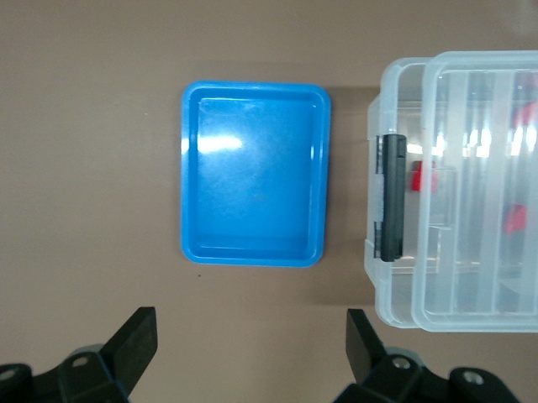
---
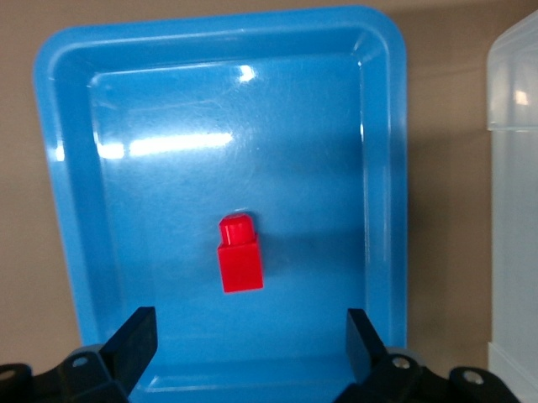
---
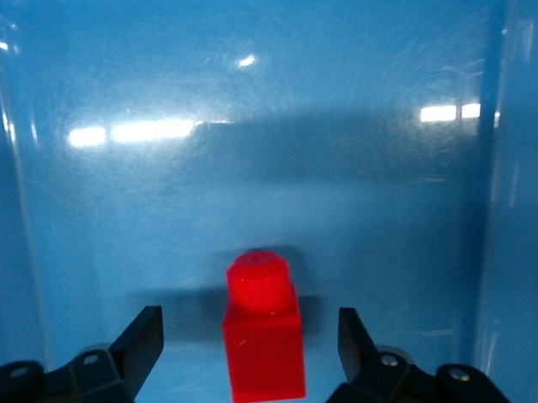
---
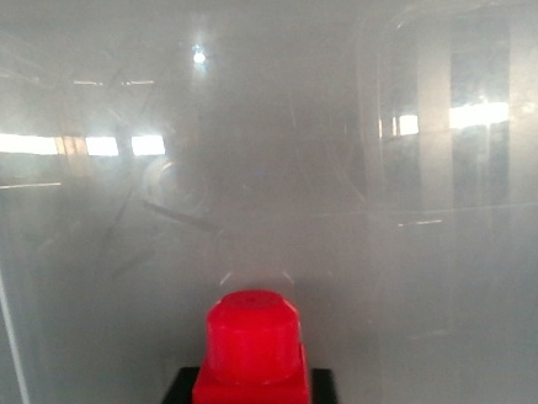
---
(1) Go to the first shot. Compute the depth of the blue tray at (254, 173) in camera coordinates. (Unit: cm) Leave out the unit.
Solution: 61.8
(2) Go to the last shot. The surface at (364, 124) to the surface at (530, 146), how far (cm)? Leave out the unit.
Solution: 5.4
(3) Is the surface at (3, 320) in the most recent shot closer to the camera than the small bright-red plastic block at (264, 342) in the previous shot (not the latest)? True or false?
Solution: False
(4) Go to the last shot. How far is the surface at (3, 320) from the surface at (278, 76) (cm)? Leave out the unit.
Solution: 12.4
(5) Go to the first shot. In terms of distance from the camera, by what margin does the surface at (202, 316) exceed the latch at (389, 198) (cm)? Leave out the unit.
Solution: 20.1
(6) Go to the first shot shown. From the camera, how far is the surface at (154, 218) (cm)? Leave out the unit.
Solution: 62.7
